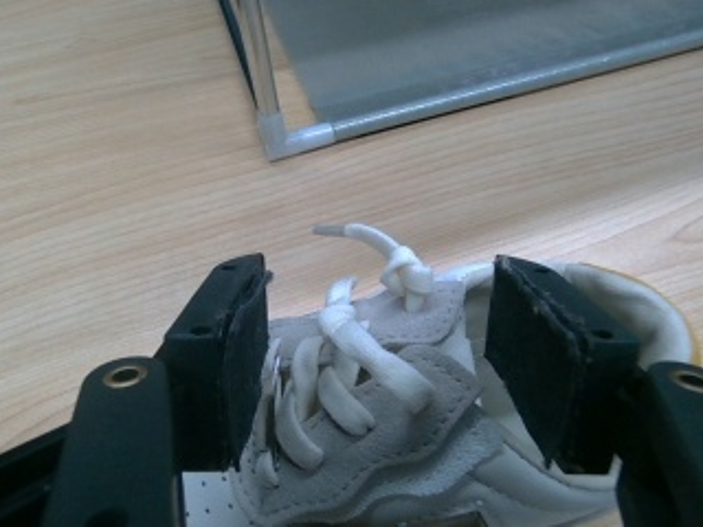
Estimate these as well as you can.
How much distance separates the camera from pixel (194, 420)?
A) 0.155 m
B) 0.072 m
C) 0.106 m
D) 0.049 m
B) 0.072 m
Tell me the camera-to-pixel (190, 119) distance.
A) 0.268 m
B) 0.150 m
A) 0.268 m
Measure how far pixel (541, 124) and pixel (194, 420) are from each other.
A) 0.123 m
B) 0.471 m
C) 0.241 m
C) 0.241 m
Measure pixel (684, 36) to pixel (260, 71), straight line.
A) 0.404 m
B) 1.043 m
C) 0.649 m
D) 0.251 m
D) 0.251 m
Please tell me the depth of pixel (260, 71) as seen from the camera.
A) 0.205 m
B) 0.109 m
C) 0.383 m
A) 0.205 m
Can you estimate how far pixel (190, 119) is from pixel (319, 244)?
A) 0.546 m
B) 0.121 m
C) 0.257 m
B) 0.121 m
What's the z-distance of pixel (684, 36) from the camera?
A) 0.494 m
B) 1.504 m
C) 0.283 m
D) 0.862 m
C) 0.283 m
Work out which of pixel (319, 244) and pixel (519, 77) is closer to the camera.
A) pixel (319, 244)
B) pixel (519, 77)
A) pixel (319, 244)
